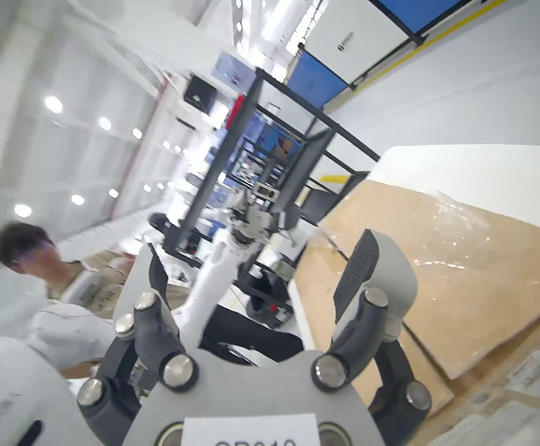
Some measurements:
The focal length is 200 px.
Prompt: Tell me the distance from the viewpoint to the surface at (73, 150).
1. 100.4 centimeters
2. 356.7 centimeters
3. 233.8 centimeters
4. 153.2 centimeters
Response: 2. 356.7 centimeters

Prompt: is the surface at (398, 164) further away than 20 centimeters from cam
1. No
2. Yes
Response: 2. Yes

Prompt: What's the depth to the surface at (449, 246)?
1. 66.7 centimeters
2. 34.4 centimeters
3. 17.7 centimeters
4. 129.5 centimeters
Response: 3. 17.7 centimeters

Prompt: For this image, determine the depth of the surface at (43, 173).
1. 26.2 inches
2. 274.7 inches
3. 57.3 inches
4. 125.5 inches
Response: 4. 125.5 inches

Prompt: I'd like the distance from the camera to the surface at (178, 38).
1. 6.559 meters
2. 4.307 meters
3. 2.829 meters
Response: 3. 2.829 meters

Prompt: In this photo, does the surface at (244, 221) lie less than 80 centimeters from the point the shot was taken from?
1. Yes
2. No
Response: 1. Yes

